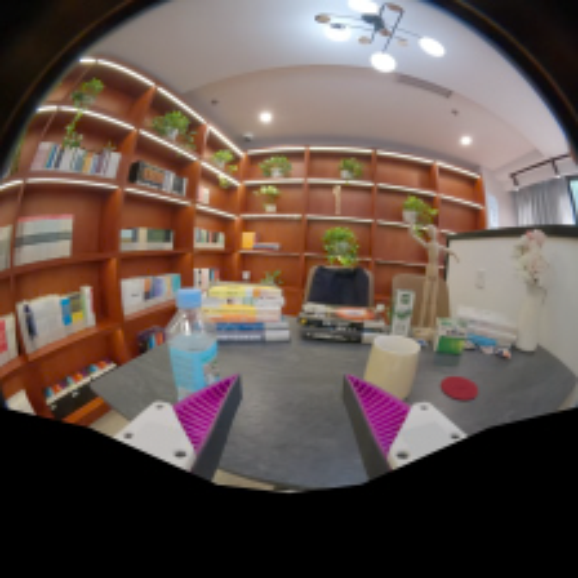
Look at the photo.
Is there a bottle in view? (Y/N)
Y
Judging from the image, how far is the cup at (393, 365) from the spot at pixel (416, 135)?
2.6 metres
